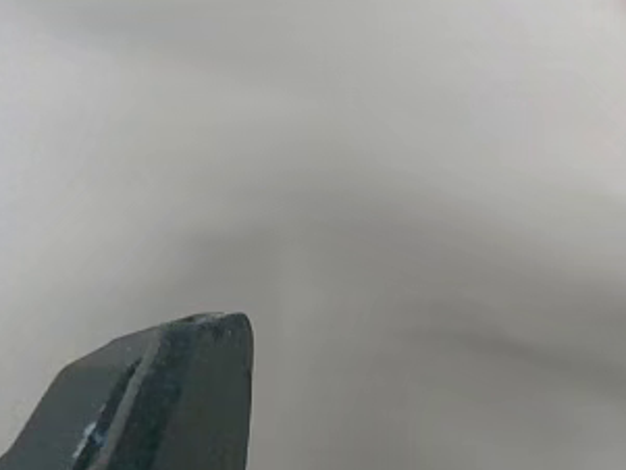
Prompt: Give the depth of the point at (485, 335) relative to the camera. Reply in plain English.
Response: From where the picture was taken, the point at (485, 335) is about 10.7cm away.

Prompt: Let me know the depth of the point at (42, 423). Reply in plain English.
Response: The point at (42, 423) has a depth from the camera of 7.1cm.

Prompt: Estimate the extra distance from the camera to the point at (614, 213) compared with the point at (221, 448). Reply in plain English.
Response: The point at (614, 213) is more remote from the camera than the point at (221, 448) by 2.8cm.

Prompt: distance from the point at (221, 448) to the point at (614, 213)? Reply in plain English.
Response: The real-world distance between the point at (221, 448) and the point at (614, 213) is approximately 6.5cm.

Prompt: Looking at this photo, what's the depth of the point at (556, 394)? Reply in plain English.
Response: In this image, the depth of the point at (556, 394) is roughly 9.8cm.

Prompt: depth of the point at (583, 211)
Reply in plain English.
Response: In this image, the depth of the point at (583, 211) is roughly 11.4cm.

